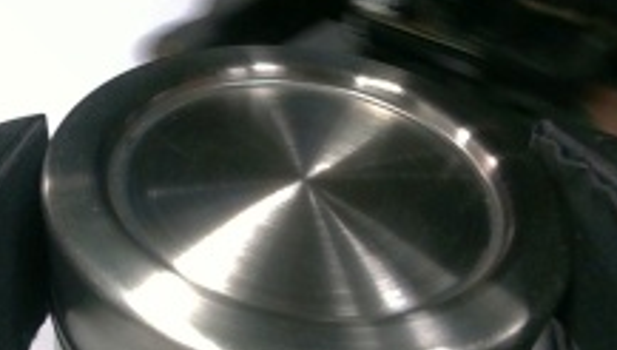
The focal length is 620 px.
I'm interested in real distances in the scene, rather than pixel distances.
Input: Give an estimate of the distance between the spot at [214, 337] and the spot at [550, 285].
Output: 4.2 cm
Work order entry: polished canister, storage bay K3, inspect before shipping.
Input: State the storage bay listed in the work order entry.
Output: The storage bay listed is K3.
Input: Say the depth of the lid @ [308, 206].
Output: 8.3 cm
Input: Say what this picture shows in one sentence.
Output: A close-up of a round, shiny metal object with a recessed circular top, held between dark gripper fingers.
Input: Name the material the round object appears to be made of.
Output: Brushed metal, likely stainless steel
Input: What is the distance between the lid @ [308, 206] and the spot at [214, 226], measured point to point?
Output: 1.3 cm
Input: How far would I have to move to get from the spot at [345, 345] to the spot at [257, 24] in a straight line?
Output: 9.3 cm
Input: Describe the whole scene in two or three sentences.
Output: A round, silver-coloured object with a brushed top and a raised rim fills most of the view, with bright streaks of light fanning out from its centre. Dark gripper fingers sit at the left and right edges. The background is blurry, with a bright white area at the upper left and dark shapes at the upper right.
